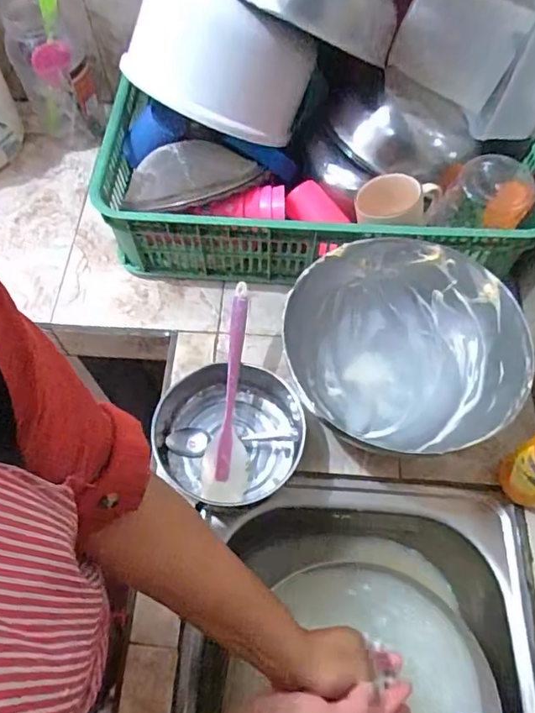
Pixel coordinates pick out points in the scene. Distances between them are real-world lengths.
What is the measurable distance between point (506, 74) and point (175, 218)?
1.654ft

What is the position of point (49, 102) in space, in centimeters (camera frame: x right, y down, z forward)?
(-37.5, -43.5, 86.4)

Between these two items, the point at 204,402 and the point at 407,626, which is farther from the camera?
the point at 204,402

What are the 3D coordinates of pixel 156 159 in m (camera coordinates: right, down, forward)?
(-0.157, -0.275, 0.712)

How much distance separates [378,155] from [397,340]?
277mm

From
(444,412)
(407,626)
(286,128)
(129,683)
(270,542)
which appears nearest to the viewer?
(129,683)

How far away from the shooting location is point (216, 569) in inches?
16.35

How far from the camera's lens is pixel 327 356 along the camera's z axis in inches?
26.80

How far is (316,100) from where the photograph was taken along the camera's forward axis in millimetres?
750

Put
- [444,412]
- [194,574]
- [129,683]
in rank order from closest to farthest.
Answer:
[194,574] → [129,683] → [444,412]

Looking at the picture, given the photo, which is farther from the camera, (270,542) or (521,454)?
(270,542)

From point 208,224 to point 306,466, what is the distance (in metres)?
0.336

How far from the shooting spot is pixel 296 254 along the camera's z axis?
723 millimetres

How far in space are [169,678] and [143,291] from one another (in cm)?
50.8

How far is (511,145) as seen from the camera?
0.735 m

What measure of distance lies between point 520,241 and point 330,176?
280mm

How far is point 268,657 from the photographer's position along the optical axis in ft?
1.380

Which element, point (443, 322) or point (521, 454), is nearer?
point (521, 454)

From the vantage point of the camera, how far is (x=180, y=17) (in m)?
0.716

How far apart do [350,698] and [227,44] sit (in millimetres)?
774

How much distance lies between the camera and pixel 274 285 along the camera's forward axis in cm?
77.5

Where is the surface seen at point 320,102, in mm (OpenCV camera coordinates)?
(76, -369, 752)

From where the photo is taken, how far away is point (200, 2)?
672 mm
